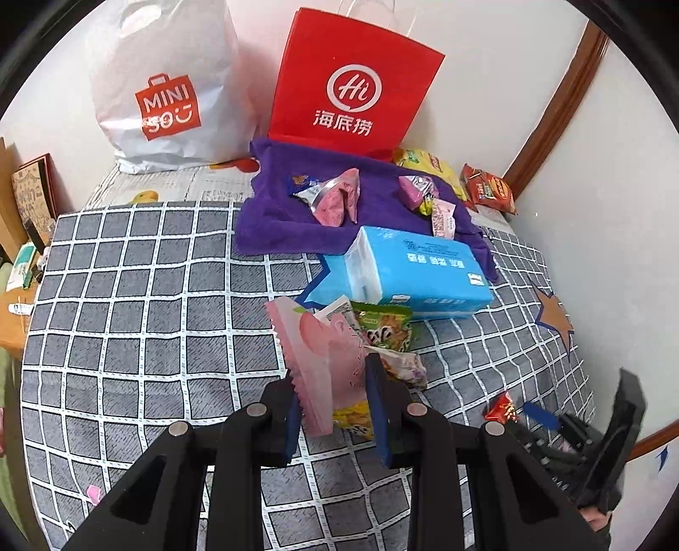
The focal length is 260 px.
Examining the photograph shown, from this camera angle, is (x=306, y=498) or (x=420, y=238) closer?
(x=306, y=498)

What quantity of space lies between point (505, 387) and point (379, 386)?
27.4 centimetres

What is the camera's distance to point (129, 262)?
0.22m

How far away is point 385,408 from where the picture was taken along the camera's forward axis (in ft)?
0.25

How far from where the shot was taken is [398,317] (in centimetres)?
21.1

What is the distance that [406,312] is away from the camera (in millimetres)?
208

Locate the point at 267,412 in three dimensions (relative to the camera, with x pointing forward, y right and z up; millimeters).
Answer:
(75, -21, -37)

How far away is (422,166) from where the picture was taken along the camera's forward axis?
0.46 meters

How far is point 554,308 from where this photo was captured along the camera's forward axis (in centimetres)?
41.0

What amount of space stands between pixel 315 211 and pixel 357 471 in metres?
0.28

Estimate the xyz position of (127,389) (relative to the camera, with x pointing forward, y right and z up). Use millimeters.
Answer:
(156, -172, -79)

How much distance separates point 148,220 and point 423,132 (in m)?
0.57

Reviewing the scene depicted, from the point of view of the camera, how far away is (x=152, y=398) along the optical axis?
16.3 centimetres

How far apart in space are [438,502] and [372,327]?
18.1 cm

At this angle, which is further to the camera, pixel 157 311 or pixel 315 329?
pixel 157 311

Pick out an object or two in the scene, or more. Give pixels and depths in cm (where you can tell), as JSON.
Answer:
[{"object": "pink snack packet", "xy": [322, 360], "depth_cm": 10.6}, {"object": "checked bedspread", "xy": [149, 297], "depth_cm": 20.7}, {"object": "white MINISO bag", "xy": [170, 93]}, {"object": "purple towel", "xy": [289, 212], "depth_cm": 30.4}, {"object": "red paper bag", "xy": [352, 84], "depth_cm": 30.0}]

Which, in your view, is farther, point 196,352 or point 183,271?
point 183,271

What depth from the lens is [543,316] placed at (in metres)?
0.38
